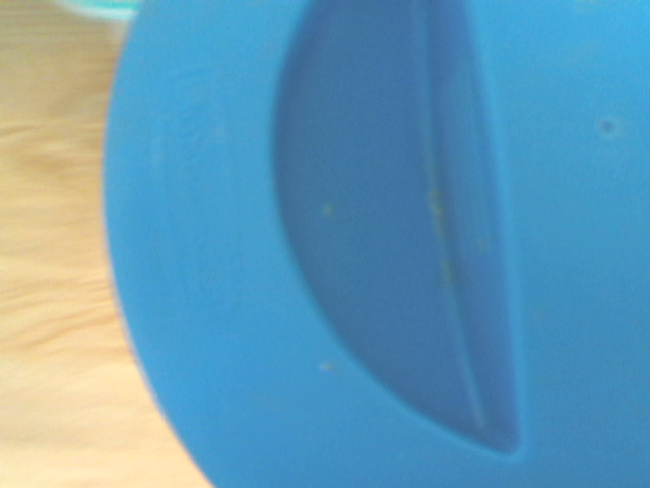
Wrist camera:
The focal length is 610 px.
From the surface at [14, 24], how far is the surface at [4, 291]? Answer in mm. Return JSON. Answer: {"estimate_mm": 170}
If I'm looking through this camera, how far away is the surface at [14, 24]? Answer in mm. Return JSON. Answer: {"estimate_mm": 398}
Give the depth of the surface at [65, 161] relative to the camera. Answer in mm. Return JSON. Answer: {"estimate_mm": 388}
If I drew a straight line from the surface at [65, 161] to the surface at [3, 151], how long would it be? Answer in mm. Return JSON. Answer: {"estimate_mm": 38}
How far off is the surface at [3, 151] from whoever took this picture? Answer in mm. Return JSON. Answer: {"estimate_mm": 386}
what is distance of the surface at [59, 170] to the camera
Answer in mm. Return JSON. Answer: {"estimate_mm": 387}
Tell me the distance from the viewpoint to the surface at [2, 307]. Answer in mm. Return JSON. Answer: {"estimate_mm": 375}
